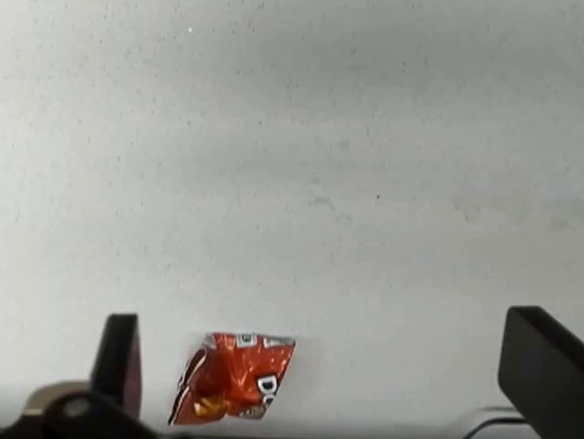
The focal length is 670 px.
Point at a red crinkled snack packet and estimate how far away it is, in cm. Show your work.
Position in the image: (233, 378)
Edge pixels: (181, 378), (280, 382)
Apparent span = √((280 − 181)² + (382 − 378)²) = 99 px
Real span ≈ 10.8 cm
Depth = focal length × real span ÷ apparent span = 670 × 10.8 ÷ 99 = 73.1 cm
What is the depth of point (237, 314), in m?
0.737
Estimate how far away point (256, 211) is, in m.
0.666
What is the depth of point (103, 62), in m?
0.588
